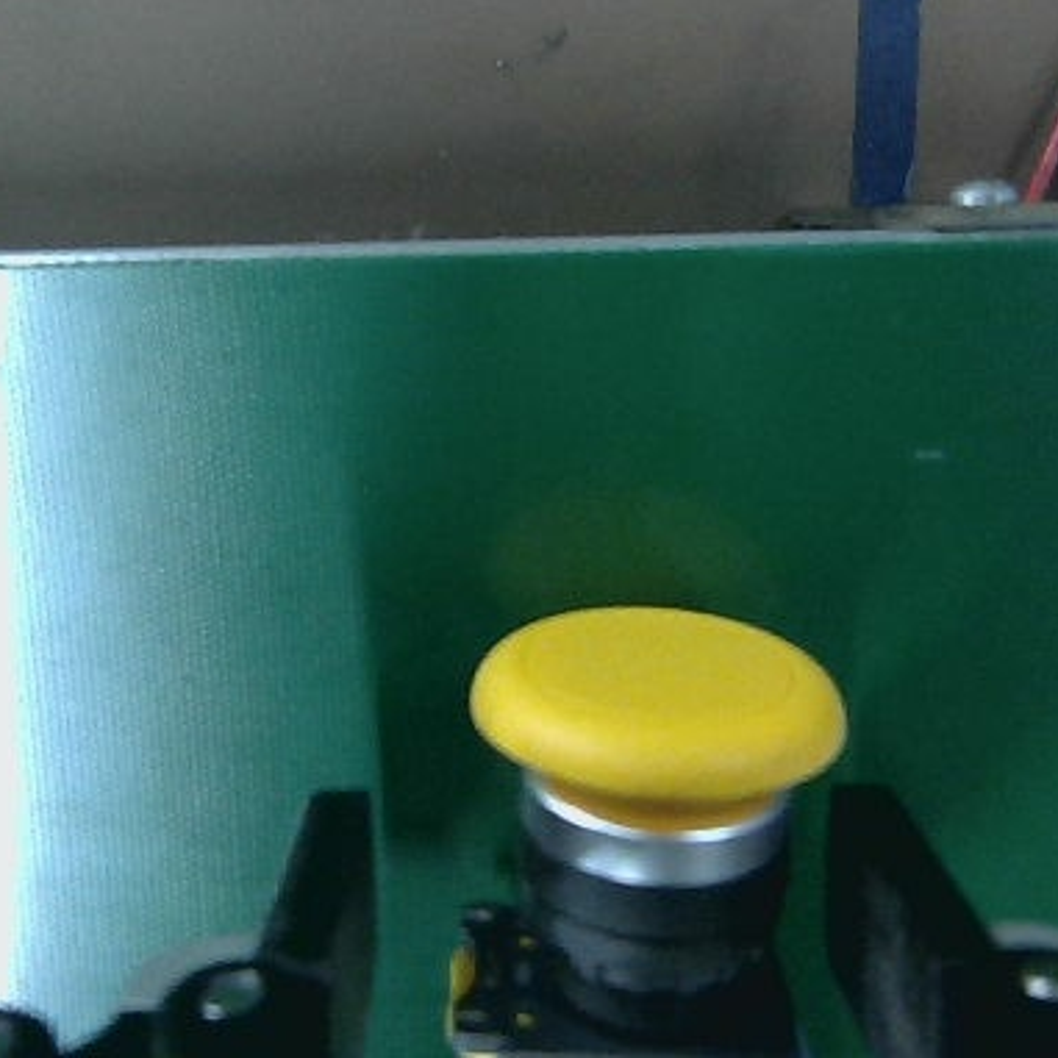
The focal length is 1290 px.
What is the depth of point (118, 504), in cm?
15.9
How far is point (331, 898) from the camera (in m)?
0.13
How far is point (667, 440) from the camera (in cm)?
15.6
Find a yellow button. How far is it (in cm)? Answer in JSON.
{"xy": [659, 717], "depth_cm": 12.8}
